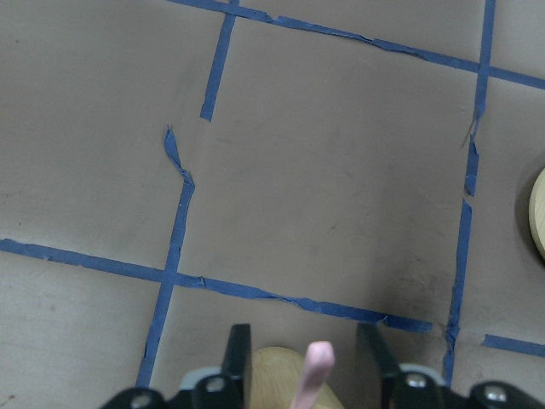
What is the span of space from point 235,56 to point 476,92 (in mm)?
221

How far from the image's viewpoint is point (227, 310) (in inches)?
12.42

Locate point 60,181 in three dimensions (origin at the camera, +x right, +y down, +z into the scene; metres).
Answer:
(-0.175, -0.017, 0.318)

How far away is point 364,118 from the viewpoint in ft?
1.137

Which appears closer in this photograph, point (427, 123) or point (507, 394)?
point (507, 394)

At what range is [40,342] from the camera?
30.1 centimetres

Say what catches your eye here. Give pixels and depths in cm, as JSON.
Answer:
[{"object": "pink chopstick", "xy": [316, 375], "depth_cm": 12.4}]

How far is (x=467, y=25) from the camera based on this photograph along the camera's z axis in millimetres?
367

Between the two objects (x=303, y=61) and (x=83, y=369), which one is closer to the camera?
(x=83, y=369)

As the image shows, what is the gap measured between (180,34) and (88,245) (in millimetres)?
195

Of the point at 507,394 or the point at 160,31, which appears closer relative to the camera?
the point at 507,394

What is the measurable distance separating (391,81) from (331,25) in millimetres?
74

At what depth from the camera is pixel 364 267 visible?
12.94 inches

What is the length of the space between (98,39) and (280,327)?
28.7 cm

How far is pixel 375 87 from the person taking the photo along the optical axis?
0.351 meters

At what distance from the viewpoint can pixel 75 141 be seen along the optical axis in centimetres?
32.3

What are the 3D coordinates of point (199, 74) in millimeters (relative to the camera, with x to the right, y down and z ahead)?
(-67, -110, 340)

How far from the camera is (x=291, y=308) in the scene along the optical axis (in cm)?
32.0
